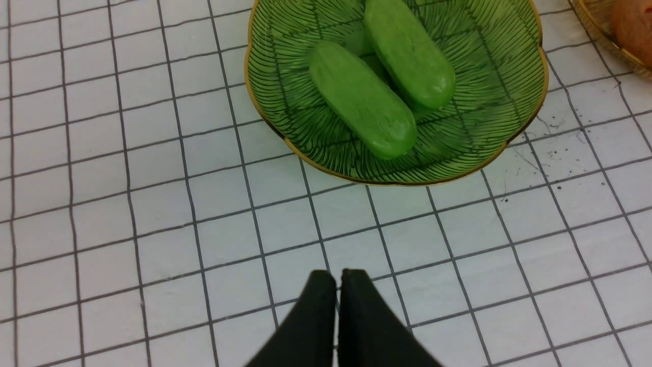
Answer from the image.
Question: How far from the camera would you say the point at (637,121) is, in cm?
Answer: It's roughly 39.5cm from the lens.

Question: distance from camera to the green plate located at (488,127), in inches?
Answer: About 15.1in.

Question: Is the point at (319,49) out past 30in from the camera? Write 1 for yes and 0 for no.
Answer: 0

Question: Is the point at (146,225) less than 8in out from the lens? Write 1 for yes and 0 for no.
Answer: 0

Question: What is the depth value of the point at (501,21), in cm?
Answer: Roughly 40.8cm.

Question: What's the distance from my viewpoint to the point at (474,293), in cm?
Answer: The point at (474,293) sits about 34.8cm away.

